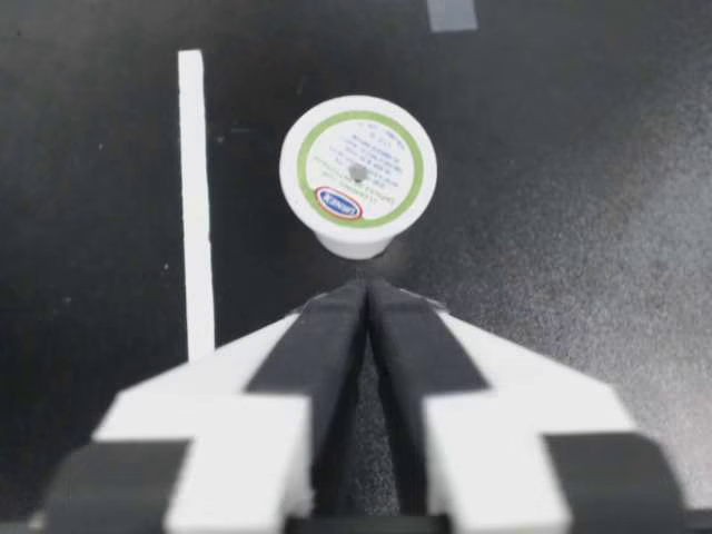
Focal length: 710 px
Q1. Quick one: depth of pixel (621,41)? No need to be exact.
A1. 29 cm

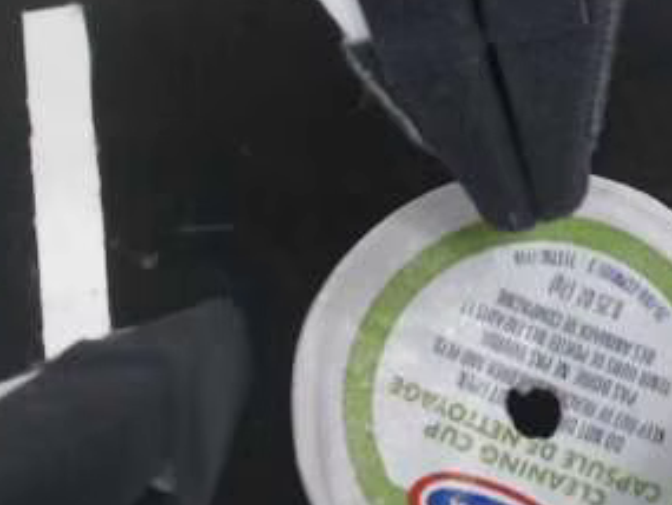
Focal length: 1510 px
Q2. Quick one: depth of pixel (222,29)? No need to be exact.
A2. 22 cm

